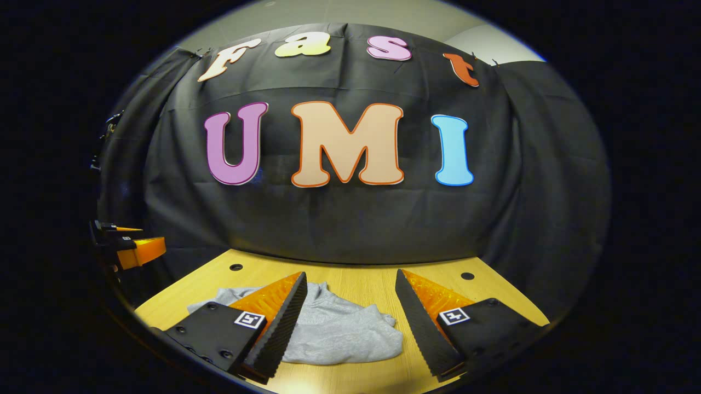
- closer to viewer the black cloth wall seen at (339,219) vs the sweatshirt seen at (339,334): sweatshirt
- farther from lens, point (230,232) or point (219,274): point (230,232)
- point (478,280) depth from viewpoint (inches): 17
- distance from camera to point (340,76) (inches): 20
